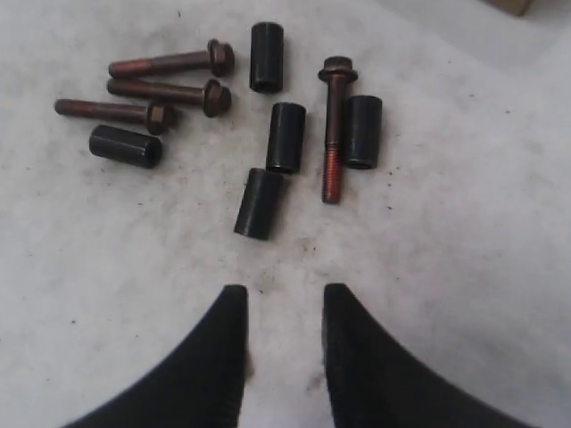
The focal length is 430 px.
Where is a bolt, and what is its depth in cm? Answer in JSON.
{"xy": [337, 73], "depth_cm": 20.9}
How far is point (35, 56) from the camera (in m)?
0.253
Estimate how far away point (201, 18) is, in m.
0.239
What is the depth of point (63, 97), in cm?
24.6
